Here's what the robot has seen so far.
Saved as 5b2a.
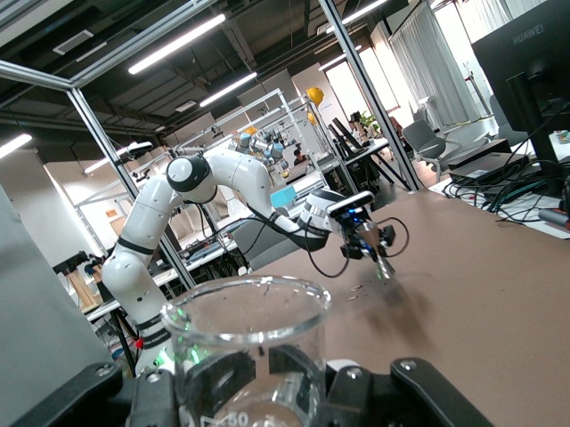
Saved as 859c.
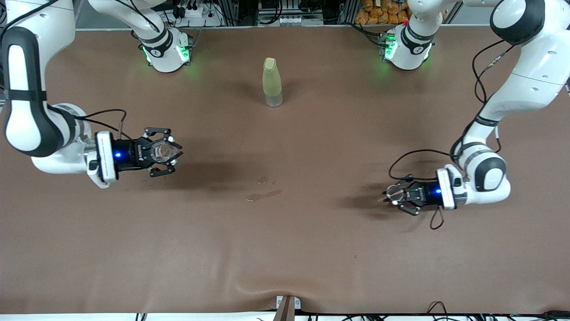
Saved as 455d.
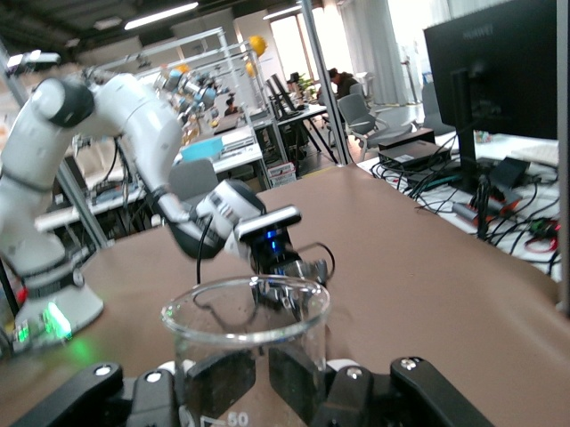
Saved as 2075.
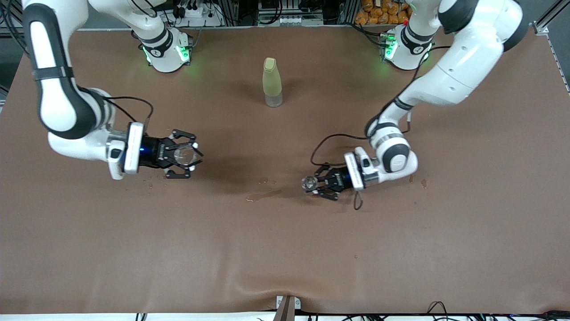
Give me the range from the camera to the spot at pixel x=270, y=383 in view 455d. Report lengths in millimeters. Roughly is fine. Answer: 97 millimeters.
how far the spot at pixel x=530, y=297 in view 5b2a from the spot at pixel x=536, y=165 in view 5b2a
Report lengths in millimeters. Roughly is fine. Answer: 658 millimeters.
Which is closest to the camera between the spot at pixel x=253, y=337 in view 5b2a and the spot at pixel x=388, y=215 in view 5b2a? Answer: The spot at pixel x=253, y=337 in view 5b2a.
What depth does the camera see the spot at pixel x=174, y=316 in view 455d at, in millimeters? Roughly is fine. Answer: 118 millimeters.
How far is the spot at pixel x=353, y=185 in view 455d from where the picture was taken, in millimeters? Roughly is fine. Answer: 1293 millimeters.
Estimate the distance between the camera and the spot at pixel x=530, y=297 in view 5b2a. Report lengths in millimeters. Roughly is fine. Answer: 596 millimeters.
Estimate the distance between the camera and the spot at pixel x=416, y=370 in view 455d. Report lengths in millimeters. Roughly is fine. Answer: 100 millimeters.
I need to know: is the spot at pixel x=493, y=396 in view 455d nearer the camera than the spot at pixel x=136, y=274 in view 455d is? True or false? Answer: True.
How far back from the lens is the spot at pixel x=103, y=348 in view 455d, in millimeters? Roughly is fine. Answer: 781 millimeters.
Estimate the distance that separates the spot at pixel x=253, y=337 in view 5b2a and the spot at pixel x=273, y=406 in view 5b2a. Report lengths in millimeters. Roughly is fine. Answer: 19 millimeters.
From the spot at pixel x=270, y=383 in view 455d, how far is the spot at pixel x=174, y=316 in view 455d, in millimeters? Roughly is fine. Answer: 42 millimeters.
